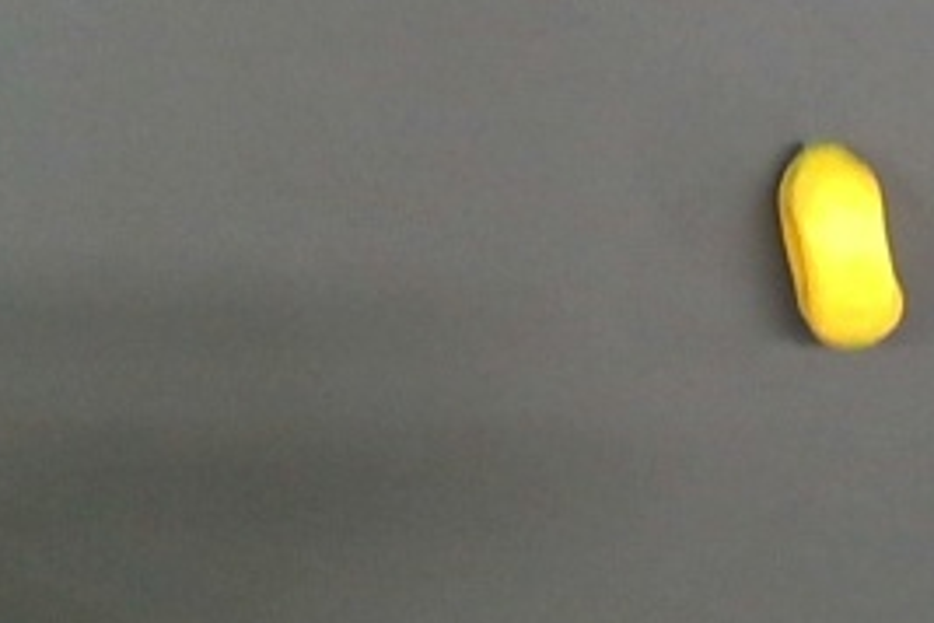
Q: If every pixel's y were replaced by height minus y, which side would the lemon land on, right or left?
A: Right.
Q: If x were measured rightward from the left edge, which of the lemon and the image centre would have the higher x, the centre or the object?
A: The object.
